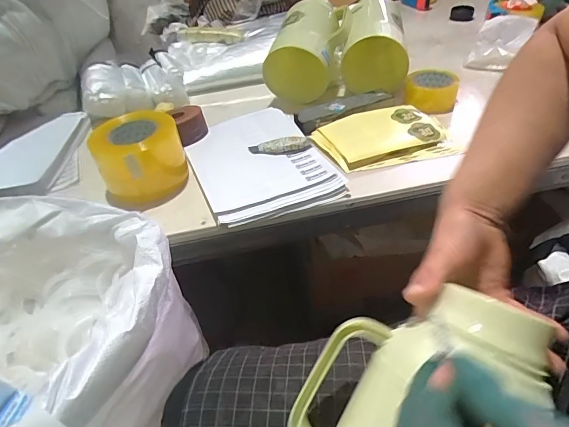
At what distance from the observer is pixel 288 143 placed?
673 millimetres

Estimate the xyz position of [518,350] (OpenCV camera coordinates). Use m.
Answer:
(0.154, 0.091, 0.257)

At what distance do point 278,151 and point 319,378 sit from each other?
17.42 inches

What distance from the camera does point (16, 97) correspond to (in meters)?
0.800

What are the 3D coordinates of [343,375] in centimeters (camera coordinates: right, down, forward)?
(5.6, 15.4, 37.0)

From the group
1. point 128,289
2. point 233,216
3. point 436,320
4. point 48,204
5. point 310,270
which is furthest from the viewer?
point 310,270

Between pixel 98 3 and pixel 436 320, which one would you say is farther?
pixel 98 3

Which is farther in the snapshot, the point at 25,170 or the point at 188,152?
the point at 25,170

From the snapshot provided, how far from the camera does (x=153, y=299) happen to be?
0.376 m

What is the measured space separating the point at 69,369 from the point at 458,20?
1.305 m

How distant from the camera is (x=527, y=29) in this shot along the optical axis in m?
0.859

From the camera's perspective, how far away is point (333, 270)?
893 millimetres

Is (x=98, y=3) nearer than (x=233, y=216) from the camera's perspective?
No

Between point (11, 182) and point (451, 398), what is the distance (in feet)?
3.318

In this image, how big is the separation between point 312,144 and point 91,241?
15.38 inches

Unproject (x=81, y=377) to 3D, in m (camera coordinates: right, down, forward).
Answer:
(-0.159, 0.129, 0.307)

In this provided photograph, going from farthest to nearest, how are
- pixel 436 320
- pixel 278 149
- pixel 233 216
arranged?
1. pixel 278 149
2. pixel 233 216
3. pixel 436 320

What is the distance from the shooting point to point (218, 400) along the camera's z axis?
0.359 metres

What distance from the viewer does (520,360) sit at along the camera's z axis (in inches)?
10.05

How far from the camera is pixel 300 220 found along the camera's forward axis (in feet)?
1.985

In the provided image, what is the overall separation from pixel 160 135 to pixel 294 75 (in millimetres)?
360

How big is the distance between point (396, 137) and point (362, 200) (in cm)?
15.9

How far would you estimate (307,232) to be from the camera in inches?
24.74
